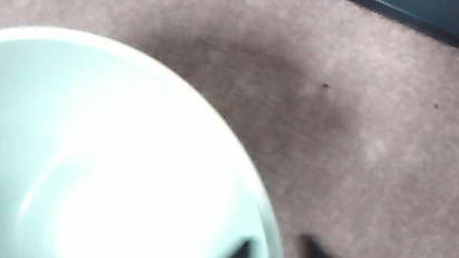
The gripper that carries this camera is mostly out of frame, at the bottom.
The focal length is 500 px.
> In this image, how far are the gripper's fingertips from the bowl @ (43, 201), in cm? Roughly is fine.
9 centimeters.
